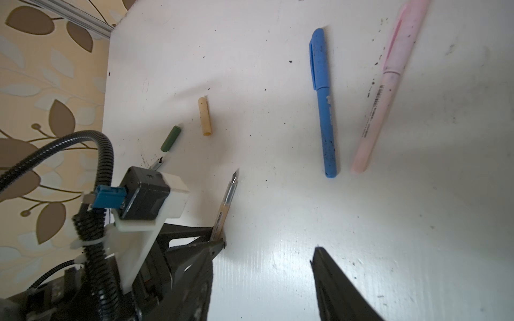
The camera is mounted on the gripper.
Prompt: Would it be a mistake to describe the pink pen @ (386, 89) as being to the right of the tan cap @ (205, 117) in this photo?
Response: no

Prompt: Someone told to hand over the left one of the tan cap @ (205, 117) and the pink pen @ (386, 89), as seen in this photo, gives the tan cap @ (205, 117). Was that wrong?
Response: no

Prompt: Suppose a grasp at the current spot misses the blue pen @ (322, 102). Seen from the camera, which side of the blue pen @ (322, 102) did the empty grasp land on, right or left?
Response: left

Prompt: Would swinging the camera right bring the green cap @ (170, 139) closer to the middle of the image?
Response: no

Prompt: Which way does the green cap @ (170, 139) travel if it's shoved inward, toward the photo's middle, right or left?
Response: right

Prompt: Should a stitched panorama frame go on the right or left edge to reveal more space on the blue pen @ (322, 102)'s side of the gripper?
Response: right

